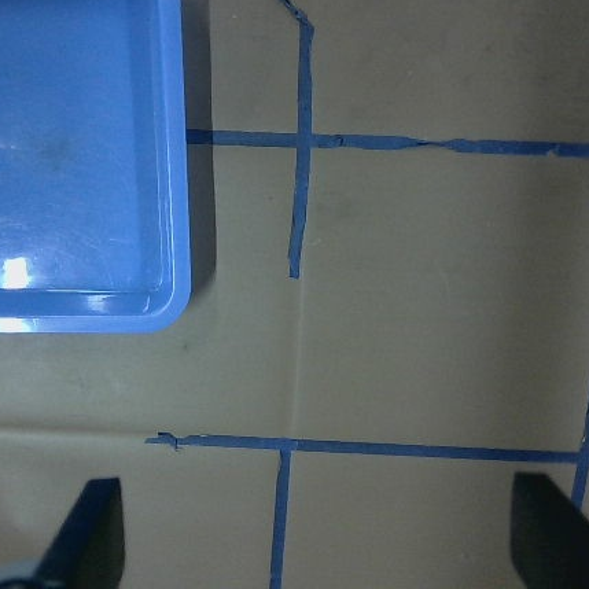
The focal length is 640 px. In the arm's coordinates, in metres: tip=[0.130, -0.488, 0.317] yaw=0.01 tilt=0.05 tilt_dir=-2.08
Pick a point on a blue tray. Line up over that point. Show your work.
Blue tray: pixel (6, 153)
Where the gripper would land: (293, 271)
Error right in the image ≈ -0.207 m
Error up in the image ≈ 0.093 m
Image right, in the arm's axes = (cos(yaw), sin(yaw)) = (cos(0.01), sin(0.01)) = (1.000, 0.010)
Image up, in the arm's axes = (-sin(yaw), cos(yaw)) = (-0.010, 1.000)
Move = error right × image right + error up × image up = -0.207 × (1.000, 0.010) + 0.093 × (-0.010, 1.000) = (-0.208, 0.091) m
Goal = tip + move = (0.130, -0.488) + (-0.208, 0.091) = (-0.078, -0.397) m
Length of the move = √((-0.208)² + 0.091²) = 0.227 m
Lined up already (within 0.02 m)? 0.227 ≥ 0.02, so no
